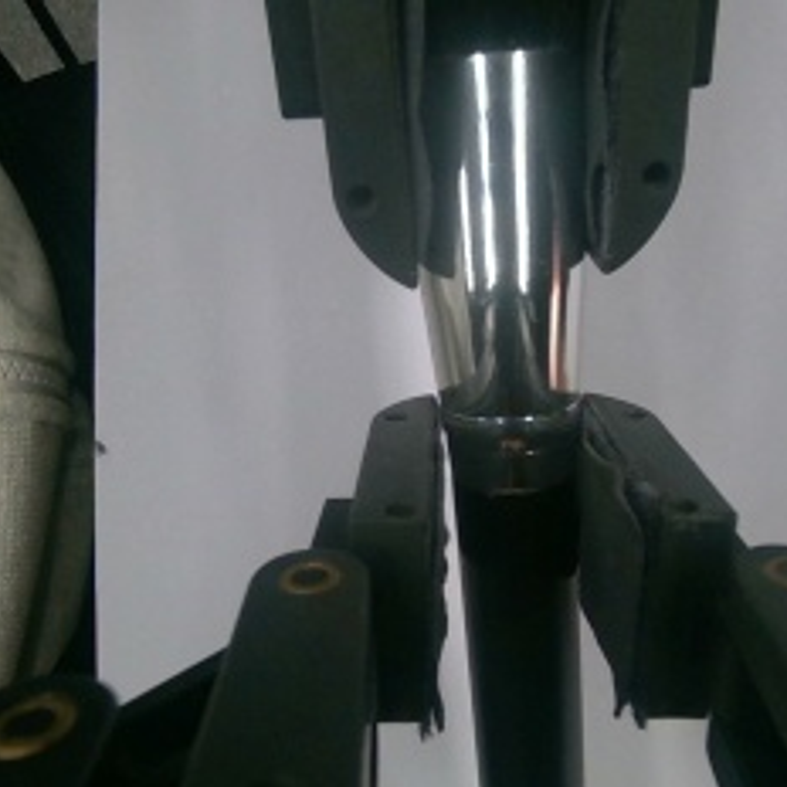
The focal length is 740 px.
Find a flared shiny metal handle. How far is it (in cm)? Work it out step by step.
Location: (500, 245)
Edges: (502, 52), (502, 490)
Span in the image = 490 − 52 = 438 px
Actual span ≈ 4.5 cm
Depth = focal length × actual span ÷ span in the image = 740 × 4.5 ÷ 438 = 7.6 cm
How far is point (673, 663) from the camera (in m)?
0.073
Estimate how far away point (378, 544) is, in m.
0.071
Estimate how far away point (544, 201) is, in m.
0.073
